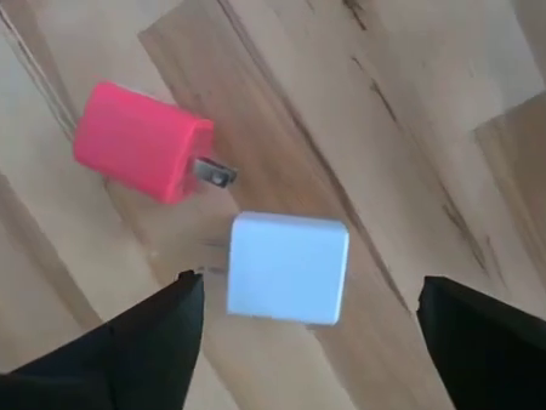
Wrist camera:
Prompt: Which direction, right or left, gets the white cube seen at (288, 267) over to the pink cube seen at (142, 143)?
A. right B. left
Response: B

Prompt: At a 9.7 centimeters opening, is the pink cube seen at (142, 143) too wide for the gripper fingers?
A. Yes B. No
Response: B

